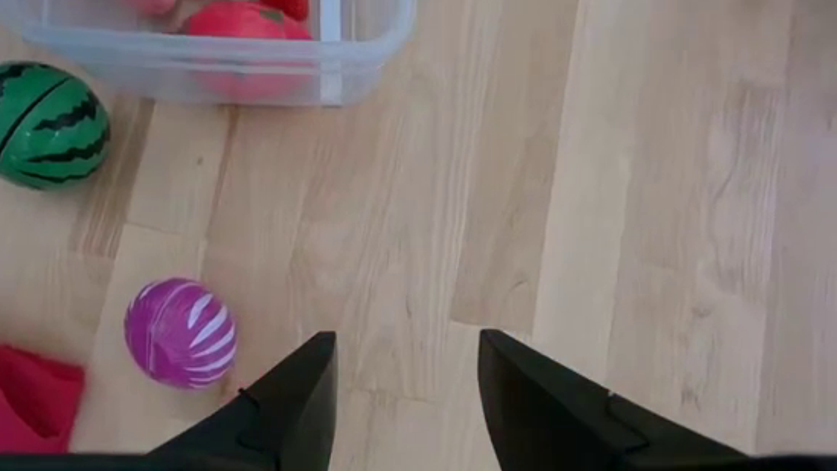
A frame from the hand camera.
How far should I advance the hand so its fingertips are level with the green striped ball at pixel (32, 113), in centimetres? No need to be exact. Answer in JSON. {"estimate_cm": 13}
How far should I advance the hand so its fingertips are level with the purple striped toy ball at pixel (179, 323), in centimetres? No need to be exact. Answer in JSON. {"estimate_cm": 10}
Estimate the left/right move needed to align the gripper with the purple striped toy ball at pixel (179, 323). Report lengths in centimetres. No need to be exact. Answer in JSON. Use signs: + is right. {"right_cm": -9}
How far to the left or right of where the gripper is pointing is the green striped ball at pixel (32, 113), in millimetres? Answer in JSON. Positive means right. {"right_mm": -155}
